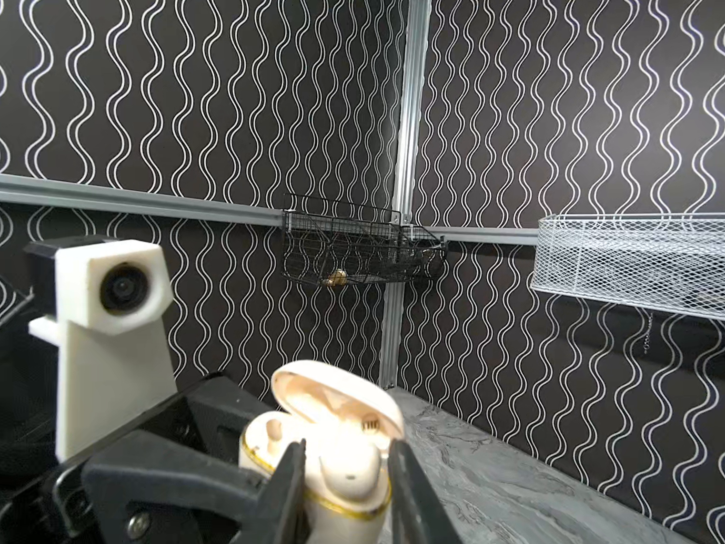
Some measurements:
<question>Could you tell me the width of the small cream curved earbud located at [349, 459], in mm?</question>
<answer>About 17 mm</answer>
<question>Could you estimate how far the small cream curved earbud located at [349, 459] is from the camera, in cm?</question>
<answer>About 9.0 cm</answer>
